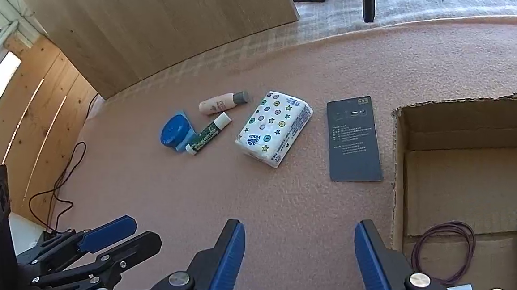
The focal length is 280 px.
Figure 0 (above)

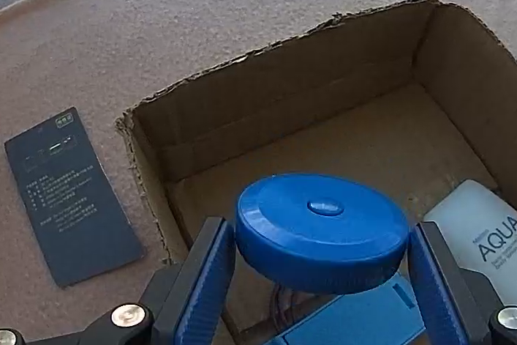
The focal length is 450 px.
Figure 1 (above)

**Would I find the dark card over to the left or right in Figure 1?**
left

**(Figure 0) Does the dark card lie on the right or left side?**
right

